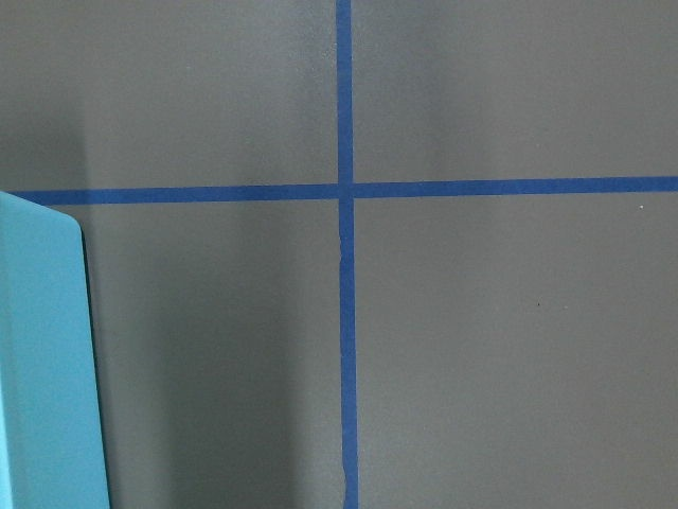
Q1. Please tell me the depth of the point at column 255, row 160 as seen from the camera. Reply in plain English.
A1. The distance from the camera to the point at column 255, row 160 is 325 mm.

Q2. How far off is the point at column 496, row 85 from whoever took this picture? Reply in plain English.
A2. From where the picture was taken, the point at column 496, row 85 is about 323 mm away.

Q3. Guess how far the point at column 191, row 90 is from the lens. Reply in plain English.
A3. The distance from the camera to the point at column 191, row 90 is 326 mm.

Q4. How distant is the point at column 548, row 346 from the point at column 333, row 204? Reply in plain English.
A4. The distance separating the point at column 333, row 204 and the point at column 548, row 346 is roughly 170 mm.

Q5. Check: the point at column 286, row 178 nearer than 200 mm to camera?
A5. no

